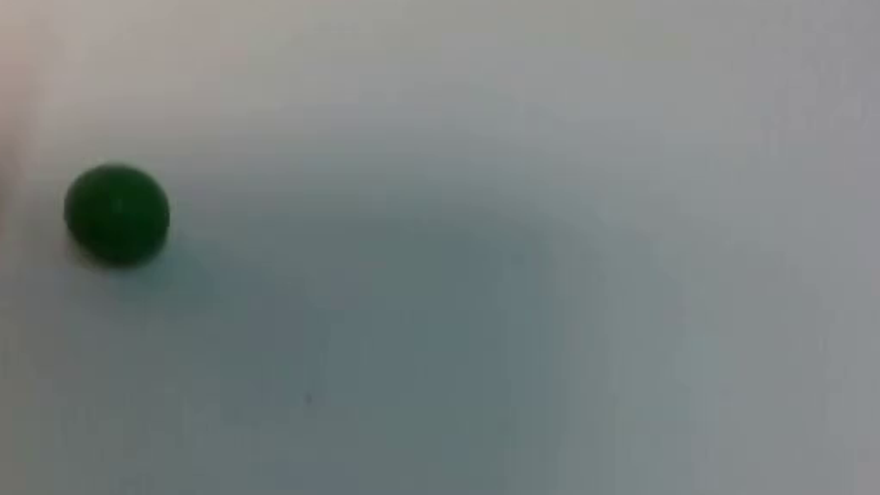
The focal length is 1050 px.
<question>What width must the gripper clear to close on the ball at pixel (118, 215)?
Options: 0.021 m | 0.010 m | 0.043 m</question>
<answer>0.043 m</answer>
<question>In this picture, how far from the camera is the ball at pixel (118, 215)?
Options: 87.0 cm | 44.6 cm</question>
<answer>44.6 cm</answer>
